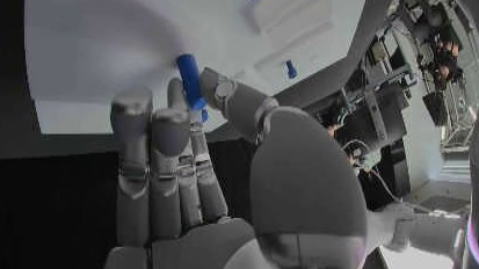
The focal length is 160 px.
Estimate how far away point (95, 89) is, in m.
0.13
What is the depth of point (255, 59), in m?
0.20
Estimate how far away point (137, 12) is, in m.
0.09
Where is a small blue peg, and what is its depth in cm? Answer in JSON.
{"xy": [190, 74], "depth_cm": 12.4}
